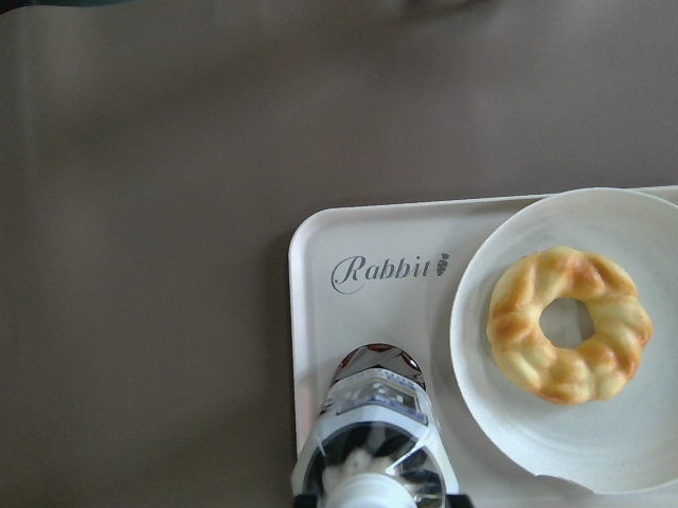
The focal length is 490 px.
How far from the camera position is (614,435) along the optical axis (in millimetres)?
336

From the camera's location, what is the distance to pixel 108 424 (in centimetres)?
37.5

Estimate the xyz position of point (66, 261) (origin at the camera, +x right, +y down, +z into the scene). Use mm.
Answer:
(-216, 7, 386)

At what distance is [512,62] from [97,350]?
1.257ft

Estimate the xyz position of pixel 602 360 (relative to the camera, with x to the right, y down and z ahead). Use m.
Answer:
(0.169, 0.070, 0.316)

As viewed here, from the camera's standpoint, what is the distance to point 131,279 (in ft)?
1.248

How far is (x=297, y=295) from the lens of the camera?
36.1 centimetres

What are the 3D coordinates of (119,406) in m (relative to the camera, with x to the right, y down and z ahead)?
(-0.169, 0.119, 0.375)

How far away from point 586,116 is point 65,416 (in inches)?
17.82

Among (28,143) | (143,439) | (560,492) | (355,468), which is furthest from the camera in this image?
(28,143)

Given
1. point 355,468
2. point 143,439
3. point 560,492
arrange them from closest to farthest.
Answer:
point 355,468, point 560,492, point 143,439

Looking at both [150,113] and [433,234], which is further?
[150,113]

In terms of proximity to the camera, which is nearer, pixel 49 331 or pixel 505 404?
pixel 505 404

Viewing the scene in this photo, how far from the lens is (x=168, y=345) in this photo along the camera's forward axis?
0.374 meters

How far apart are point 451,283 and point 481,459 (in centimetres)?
12.7

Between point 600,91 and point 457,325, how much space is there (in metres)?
0.201

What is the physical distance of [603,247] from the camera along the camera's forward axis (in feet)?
1.124

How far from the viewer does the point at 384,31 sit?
374 mm

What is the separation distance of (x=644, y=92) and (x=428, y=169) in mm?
164

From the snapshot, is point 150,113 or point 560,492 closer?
point 560,492

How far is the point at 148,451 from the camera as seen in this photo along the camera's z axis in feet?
1.216

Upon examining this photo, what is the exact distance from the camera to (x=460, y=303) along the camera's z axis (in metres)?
0.337

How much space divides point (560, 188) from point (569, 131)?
0.043 meters
